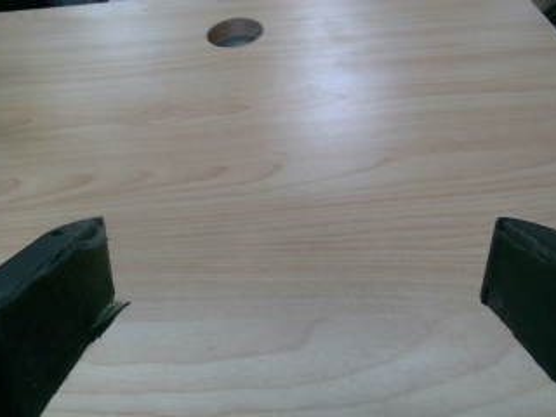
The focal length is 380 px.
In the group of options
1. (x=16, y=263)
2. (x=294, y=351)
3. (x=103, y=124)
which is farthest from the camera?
(x=103, y=124)

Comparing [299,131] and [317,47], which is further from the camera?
[317,47]

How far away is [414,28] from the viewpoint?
30.9 cm

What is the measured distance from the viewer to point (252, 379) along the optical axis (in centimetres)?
15.6

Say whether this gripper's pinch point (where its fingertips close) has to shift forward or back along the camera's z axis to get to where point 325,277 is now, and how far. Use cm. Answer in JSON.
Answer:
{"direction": "forward", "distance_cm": 6.9}

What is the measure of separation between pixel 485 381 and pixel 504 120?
0.162 m

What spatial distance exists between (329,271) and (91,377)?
116mm

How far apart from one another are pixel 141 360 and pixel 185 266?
0.156 feet

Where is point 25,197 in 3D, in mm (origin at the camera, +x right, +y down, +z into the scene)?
(-156, -7, 227)

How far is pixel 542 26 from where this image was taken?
11.73 inches

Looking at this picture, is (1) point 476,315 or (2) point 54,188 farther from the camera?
(2) point 54,188

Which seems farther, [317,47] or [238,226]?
[317,47]

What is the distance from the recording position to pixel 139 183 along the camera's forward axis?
0.226 metres

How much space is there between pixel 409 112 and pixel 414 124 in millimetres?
12

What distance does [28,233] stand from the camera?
209 mm

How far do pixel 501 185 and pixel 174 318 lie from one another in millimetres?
184

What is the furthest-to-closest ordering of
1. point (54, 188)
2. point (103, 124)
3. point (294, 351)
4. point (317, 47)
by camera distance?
1. point (317, 47)
2. point (103, 124)
3. point (54, 188)
4. point (294, 351)

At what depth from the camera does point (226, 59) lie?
301mm

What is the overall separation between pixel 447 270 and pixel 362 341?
0.055m

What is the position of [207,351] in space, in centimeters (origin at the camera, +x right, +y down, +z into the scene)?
(-3.1, 6.3, 16.4)

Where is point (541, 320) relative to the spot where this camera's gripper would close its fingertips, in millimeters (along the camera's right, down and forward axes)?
(46, 15, -38)

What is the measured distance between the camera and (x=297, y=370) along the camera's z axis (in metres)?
0.157

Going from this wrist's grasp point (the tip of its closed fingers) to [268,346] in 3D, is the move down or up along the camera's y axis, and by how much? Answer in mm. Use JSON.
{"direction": "down", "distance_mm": 53}

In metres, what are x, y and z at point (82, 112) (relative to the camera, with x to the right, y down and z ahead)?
(-0.145, -0.071, 0.273)

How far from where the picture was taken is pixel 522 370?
153 millimetres

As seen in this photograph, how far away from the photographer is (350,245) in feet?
0.628

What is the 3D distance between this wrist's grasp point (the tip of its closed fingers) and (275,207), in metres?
0.097
